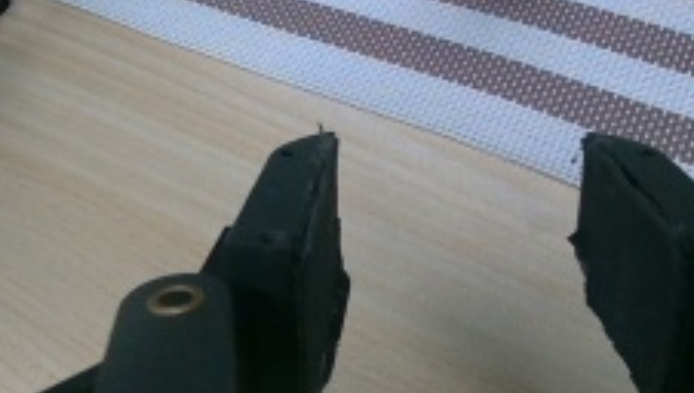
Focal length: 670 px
Along the viewing direction, how far away is the spot at pixel (x=256, y=26) (centimeters)? Round it. Spell it out.
Eighteen centimetres.
Along the viewing direction, how far away is the spot at pixel (x=170, y=87) (centimeters)? Round it. Spell it out.
Eighteen centimetres.
Along the viewing direction, how far away is the spot at pixel (x=102, y=102) (centimeters)? Round it. Spell it out.
Eighteen centimetres.
Along the viewing direction, how far away is the spot at pixel (x=609, y=388) (centimeters)? Round it. Spell it out.
Thirteen centimetres.
